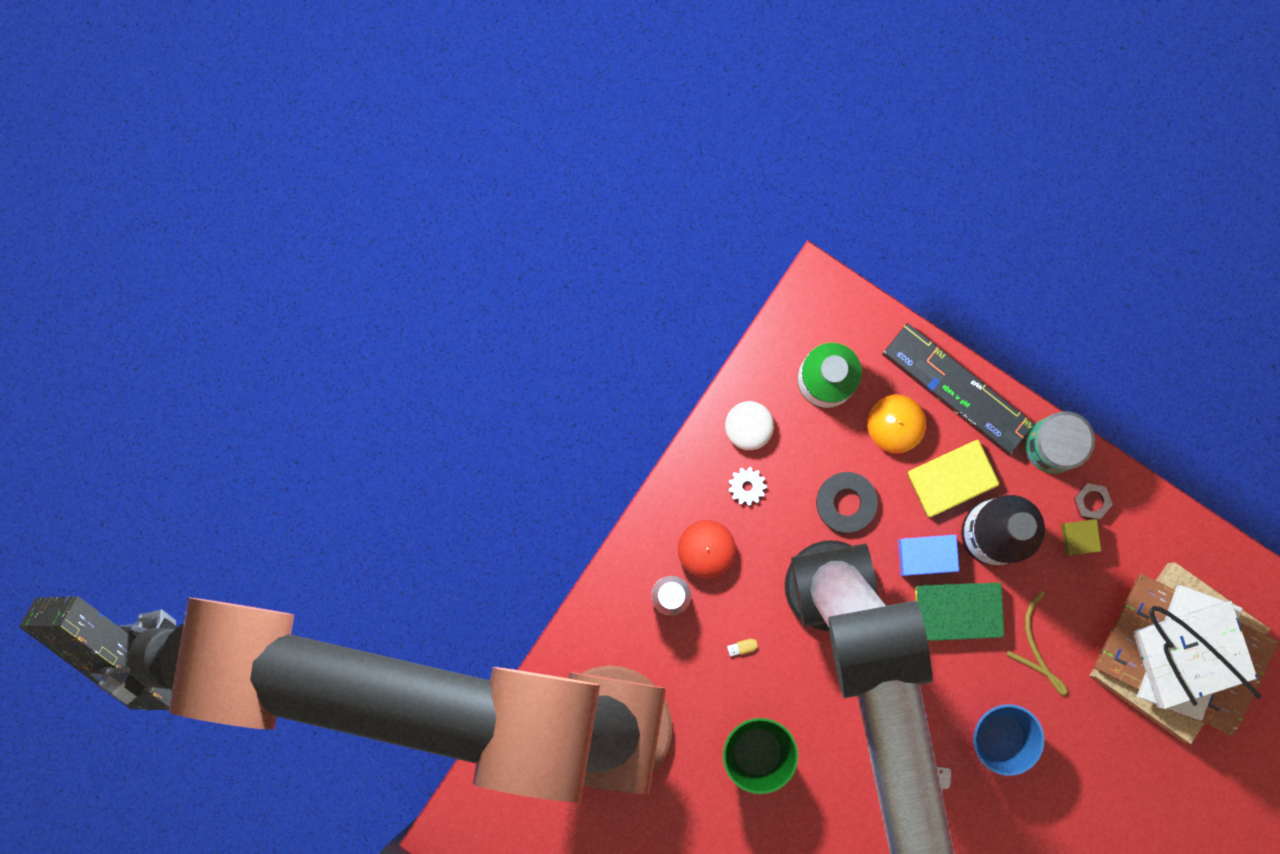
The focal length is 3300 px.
(1) What's the z-distance of the sponge near column 953, row 478 from the camera?
A: 3.85 m
B: 2.34 m
Solution: A
(2) How far away from the viewer does the box near column 958, row 389 sit?
A: 7.39 m
B: 3.84 m
C: 14.22 m
Solution: B
(3) Out of pixel column 916, row 470 and pixel column 957, row 326, which is closer in?
A: pixel column 957, row 326
B: pixel column 916, row 470
Solution: B
(4) Give an estimate of the distance between the box near column 958, row 389 and pixel column 730, row 88.
A: 0.43 m
B: 0.21 m
C: 0.88 m
Solution: C
(5) Pixel column 338, row 245 vs pixel column 759, row 478: is the first one farther from the camera?
A: No
B: Yes
Solution: B
(6) What is the depth value of pixel column 344, row 398?
A: 2.52 m
B: 4.54 m
Solution: B
(7) Give me the depth of pixel column 730, row 88.
A: 1.04 m
B: 9.57 m
C: 4.57 m
D: 2.18 m
Solution: C
(8) Give the depth of pixel column 735, row 744 relative to the camera.
A: 18.19 m
B: 8.37 m
C: 3.86 m
D: 1.77 m
Solution: C
